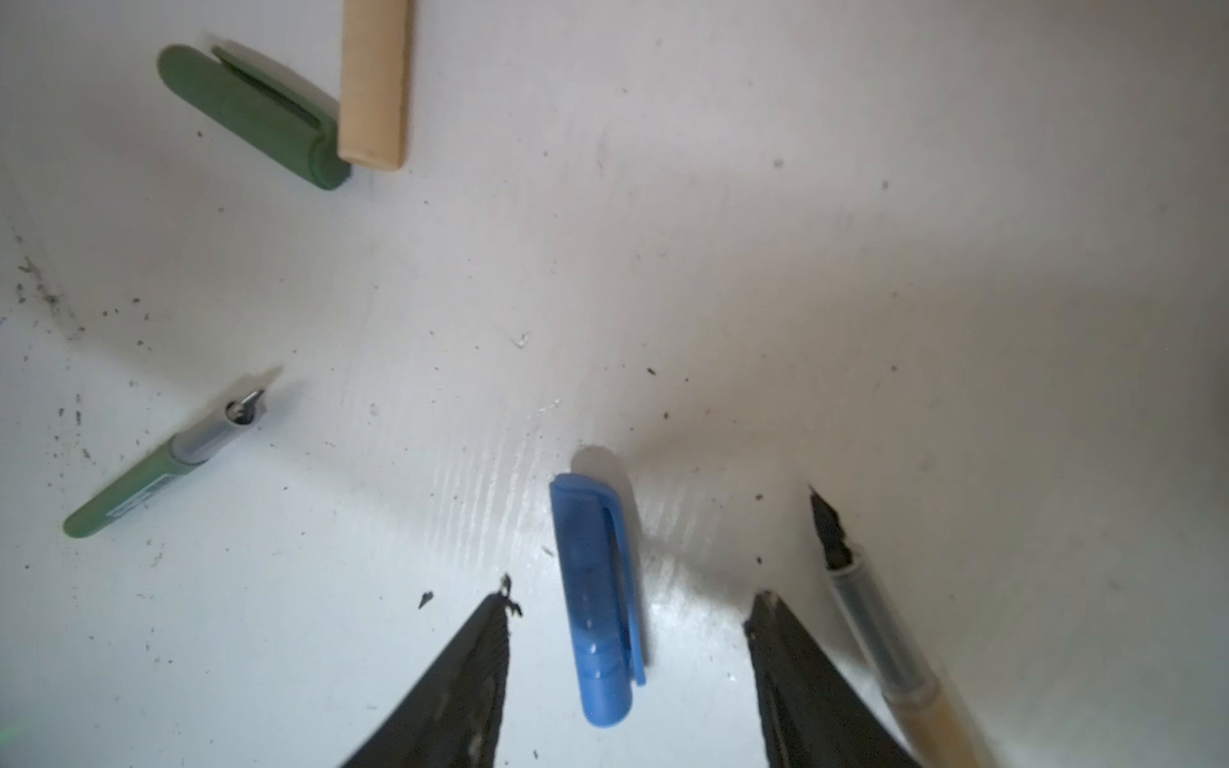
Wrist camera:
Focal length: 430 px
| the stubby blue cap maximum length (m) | 0.060 |
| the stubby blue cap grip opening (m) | 0.018 |
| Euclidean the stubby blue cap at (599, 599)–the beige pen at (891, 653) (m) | 0.064 |
